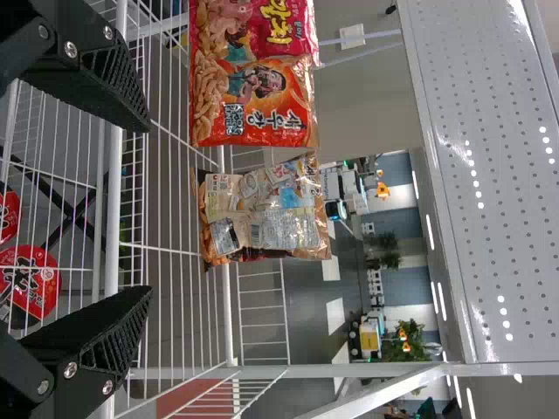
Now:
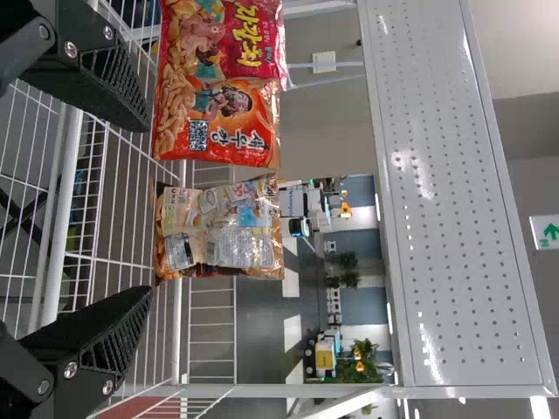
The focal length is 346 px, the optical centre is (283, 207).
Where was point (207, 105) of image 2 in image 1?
[241, 87]
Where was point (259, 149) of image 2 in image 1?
[296, 129]
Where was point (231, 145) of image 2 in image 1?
[268, 126]
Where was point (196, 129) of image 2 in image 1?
[232, 113]
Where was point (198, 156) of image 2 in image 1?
[236, 141]
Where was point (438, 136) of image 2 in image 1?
[488, 97]
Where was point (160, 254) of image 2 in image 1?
[206, 240]
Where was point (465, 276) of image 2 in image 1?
[527, 246]
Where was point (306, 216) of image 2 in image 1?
[342, 198]
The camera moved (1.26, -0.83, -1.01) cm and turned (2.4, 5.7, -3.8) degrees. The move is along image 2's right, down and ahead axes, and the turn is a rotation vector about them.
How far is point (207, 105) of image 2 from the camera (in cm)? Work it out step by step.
Match in image 1: (241, 87)
Lens distortion: small
Without the rotation = (241, 87) rotated by (-2.4, -5.7, 3.8) degrees = (214, 98)
Shift in x = 214 - 207 = 7 px, too small to triangulate
Depth ≈ 55.5 cm
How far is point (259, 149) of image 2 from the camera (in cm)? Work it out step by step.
Match in image 1: (296, 129)
Lens distortion: small
Without the rotation = (296, 129) rotated by (-2.4, -5.7, 3.8) degrees = (266, 144)
Shift in x = 266 - 259 = 7 px, too small to triangulate
Depth ≈ 58.1 cm
